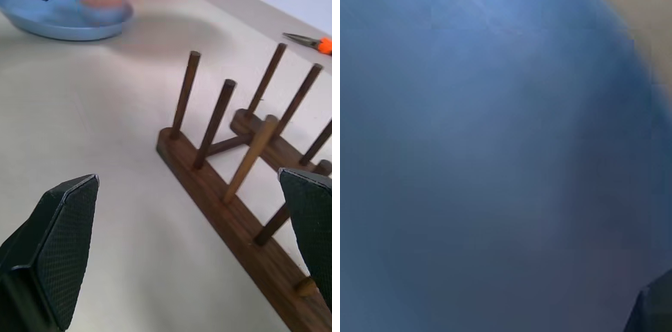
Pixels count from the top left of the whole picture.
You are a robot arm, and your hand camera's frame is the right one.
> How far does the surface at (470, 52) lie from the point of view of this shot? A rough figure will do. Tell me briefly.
Estimated at 0.15 m.
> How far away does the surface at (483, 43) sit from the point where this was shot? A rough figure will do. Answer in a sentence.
It's roughly 0.15 m from the lens.
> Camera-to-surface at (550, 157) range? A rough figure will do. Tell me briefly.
0.15 m or so.
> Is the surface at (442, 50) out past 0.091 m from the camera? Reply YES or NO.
YES
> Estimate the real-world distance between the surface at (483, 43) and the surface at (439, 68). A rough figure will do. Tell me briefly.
Straight line: 0.01 m.
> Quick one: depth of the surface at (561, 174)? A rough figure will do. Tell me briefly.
Roughly 0.15 m.
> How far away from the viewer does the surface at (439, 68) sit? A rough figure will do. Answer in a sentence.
The surface at (439, 68) sits about 0.14 m away.
